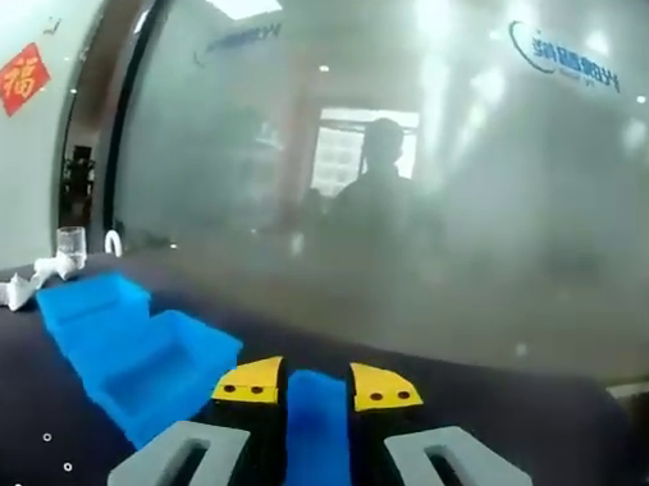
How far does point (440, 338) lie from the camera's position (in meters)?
0.376

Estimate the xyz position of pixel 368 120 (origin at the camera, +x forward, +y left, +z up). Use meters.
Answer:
(0.367, -0.064, 0.179)

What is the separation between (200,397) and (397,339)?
0.304 m

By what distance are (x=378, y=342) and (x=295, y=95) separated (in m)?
0.425

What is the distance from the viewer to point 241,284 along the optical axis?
0.490 metres

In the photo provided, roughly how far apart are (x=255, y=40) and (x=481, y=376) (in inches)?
27.70

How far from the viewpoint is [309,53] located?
378 mm

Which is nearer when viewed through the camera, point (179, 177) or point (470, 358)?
point (470, 358)

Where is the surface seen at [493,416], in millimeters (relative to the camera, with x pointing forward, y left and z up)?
(231, -204, -212)

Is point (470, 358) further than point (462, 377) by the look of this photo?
Yes

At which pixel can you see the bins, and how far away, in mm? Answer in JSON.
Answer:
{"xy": [142, 348], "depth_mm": 245}

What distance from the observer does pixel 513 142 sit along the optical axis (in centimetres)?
29.8

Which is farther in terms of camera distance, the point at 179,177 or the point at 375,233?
the point at 179,177

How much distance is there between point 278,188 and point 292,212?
0.156 feet

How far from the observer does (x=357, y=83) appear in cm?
36.2

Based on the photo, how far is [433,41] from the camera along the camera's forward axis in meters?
0.309

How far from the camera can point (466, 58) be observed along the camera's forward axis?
29.7 cm

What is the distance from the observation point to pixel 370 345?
40.3 cm
